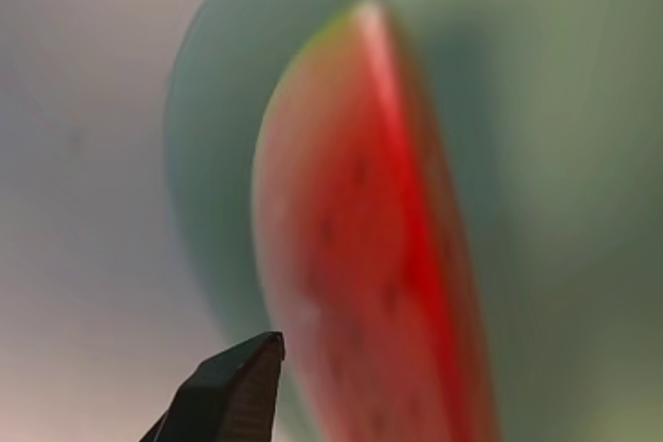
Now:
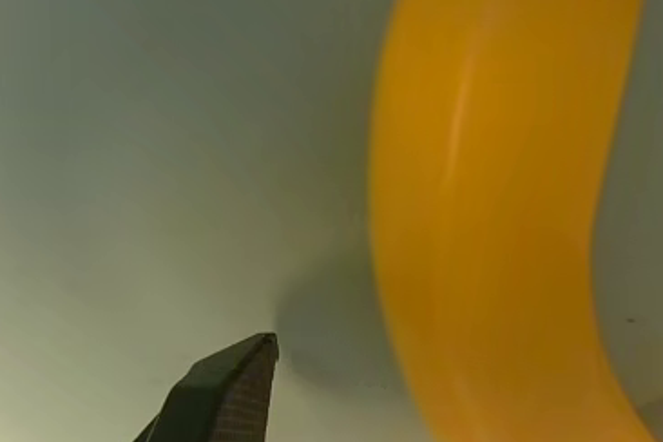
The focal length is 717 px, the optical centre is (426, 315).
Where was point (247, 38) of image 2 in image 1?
[626, 179]
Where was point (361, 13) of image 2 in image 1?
out of view
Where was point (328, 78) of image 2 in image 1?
out of view
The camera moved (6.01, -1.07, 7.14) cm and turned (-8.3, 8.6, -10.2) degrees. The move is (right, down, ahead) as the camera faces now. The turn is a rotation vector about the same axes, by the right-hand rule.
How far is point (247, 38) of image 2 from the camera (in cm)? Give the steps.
Match in image 1: (626, 179)
Lens distortion: small
Without the rotation = (626, 179) rotated by (8.3, -8.6, 10.2) degrees = (549, 103)
Disparity in x = 549 - 247 = 302 px
Pixels from centre = 549 - 426 = 123 px
Depth = (focal length × move right - pixels from centre × move ahead) / disparity = (717 × 6.01 - 123 × 7.14) / 302 = (4309.17 - 878.22) / 302 = 3430.95 / 302 = 11.4 cm
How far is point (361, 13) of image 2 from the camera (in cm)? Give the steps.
Match in image 1: out of view, so can't triangulate
Depth by eye ≈ 11.4 cm
